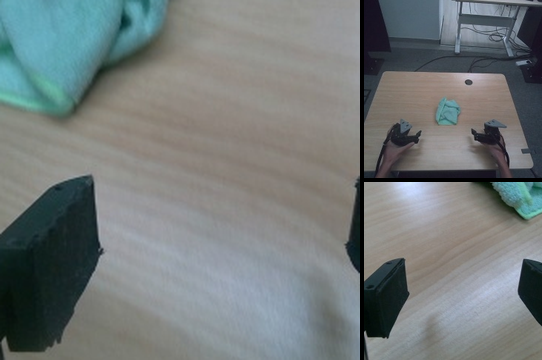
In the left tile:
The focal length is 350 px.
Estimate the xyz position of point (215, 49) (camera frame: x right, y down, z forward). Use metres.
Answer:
(0.021, -0.077, 0.203)

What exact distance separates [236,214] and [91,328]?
0.222 feet

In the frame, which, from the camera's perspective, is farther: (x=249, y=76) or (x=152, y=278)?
(x=249, y=76)

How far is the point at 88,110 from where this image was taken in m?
0.186

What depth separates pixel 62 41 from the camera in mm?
178

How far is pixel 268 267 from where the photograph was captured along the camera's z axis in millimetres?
126

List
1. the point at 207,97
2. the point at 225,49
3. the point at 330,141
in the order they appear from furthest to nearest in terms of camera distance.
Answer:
1. the point at 225,49
2. the point at 207,97
3. the point at 330,141

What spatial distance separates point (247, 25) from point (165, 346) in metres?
0.185

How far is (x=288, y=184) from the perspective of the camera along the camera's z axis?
145 mm

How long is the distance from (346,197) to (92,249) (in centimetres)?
10.0

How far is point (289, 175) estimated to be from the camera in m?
0.147

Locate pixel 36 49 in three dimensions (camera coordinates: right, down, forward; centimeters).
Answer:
(-7.4, -6.7, 18.2)

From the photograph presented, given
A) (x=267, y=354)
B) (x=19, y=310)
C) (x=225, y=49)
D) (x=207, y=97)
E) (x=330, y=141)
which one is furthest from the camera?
(x=225, y=49)

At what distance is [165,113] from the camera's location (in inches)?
7.00

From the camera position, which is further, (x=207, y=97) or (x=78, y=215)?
(x=207, y=97)

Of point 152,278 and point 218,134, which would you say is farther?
point 218,134

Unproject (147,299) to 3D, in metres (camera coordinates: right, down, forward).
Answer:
(-0.011, 0.043, 0.126)

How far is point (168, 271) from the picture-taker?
5.13 inches

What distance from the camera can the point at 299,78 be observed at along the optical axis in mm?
180

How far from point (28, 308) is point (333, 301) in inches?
3.77

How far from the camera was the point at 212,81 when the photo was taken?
0.187 m

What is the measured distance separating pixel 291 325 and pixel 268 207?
0.148 feet
